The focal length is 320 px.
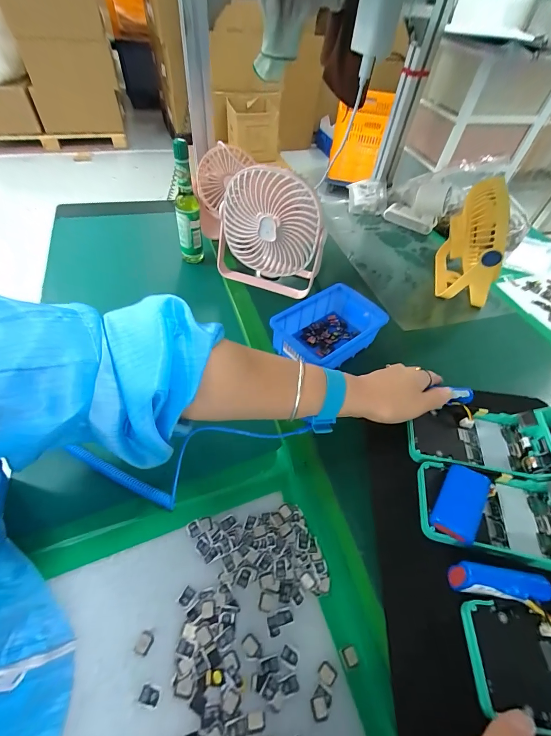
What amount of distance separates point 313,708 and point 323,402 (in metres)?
0.240

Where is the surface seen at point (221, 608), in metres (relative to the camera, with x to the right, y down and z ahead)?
(-0.047, 0.208, 0.276)

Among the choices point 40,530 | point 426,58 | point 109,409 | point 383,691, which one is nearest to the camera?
point 109,409

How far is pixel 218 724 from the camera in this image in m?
0.235

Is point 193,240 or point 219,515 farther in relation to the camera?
point 193,240

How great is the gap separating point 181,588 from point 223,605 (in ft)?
0.132

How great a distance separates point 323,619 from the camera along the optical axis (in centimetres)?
27.9

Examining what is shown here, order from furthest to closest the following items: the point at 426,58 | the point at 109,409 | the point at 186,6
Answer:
the point at 426,58, the point at 186,6, the point at 109,409

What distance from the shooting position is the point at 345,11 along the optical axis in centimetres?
50.8

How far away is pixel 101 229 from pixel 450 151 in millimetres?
752

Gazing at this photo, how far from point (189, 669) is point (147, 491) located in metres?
0.149

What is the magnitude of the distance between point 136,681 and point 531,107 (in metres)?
1.039

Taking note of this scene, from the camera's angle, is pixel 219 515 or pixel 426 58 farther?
pixel 426 58

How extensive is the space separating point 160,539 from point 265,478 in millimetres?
118

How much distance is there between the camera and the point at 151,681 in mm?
246

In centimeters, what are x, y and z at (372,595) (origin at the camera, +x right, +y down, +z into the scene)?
(8.6, 20.2, 28.3)

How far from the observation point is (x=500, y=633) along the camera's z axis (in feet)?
0.826

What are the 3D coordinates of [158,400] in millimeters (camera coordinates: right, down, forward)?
(-86, 24, 234)

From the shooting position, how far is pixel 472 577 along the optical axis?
26.2 centimetres

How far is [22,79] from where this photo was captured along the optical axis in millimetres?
1909

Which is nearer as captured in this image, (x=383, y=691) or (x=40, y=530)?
(x=383, y=691)

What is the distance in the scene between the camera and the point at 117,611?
0.886ft

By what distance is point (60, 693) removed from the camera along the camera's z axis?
21.4cm
